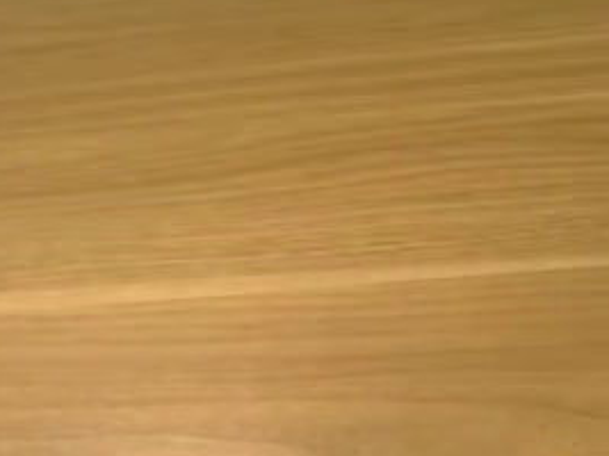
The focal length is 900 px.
| the spot at (49, 445) to the spot at (224, 178) dist (cm) | 13.5 |
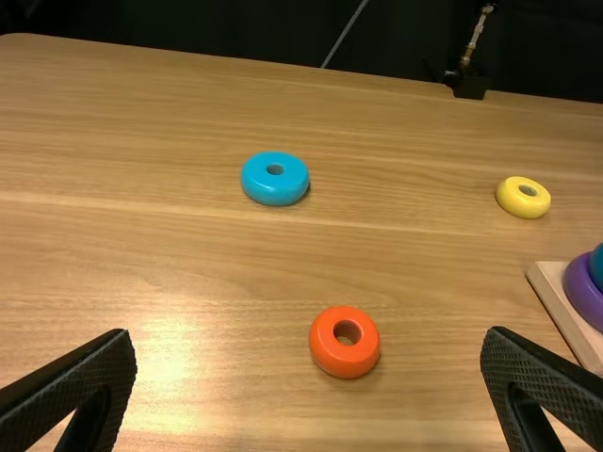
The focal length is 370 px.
| the spot at (491, 243) to the spot at (125, 144) dist (cm) | 35.6 |
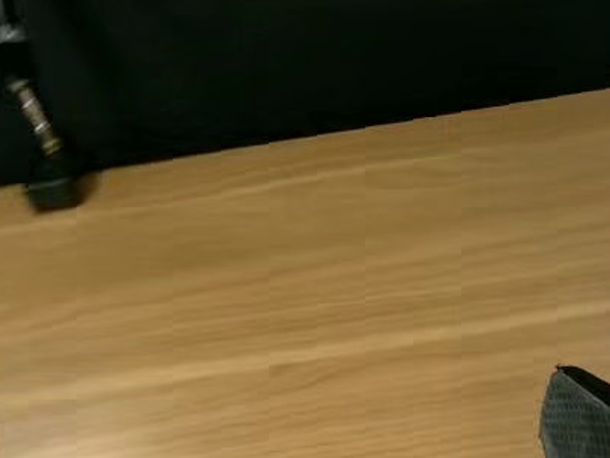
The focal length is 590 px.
| the spot at (2, 39) to the spot at (211, 207) dist (cm) | 23.3 |
